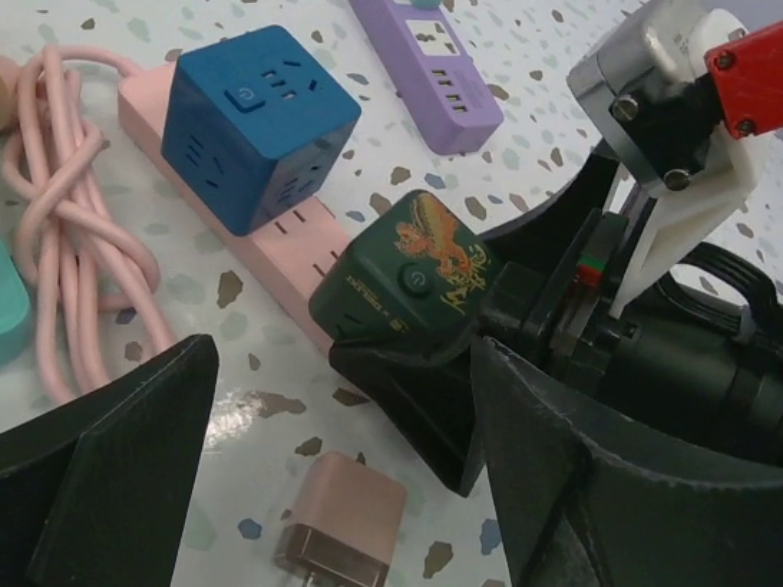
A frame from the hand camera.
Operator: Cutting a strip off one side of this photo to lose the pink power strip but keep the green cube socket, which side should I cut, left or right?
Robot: left
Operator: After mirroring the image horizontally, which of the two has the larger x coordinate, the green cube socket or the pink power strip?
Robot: the pink power strip
